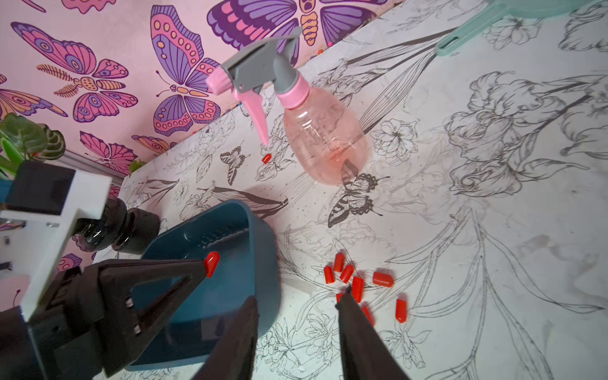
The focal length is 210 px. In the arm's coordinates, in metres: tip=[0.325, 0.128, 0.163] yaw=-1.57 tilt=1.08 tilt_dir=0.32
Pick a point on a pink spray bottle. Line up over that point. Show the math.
Pink spray bottle: at (328, 141)
Spot straight below the gripper: (379, 315)
Gap right in the picture ~ -0.007 m
Gap up in the picture ~ 0.147 m
Picture right, in the arm's axes = (cos(yaw), sin(yaw)) = (cos(-1.57), sin(-1.57)) = (0.001, -1.000)
Picture up, in the arm's axes = (-sin(yaw), cos(yaw)) = (1.000, 0.001)
Move = gap right * picture right + gap up * picture up = -0.007 * (0.001, -1.000) + 0.147 * (1.000, 0.001) = (0.147, 0.007) m
Goal = tip + move = (0.325, 0.128) + (0.147, 0.007) = (0.472, 0.135) m
Length of the move = sqrt(0.147**2 + 0.007**2) = 0.147 m
Already lined up (within 0.02 m)? 0.147 >= 0.02, so no
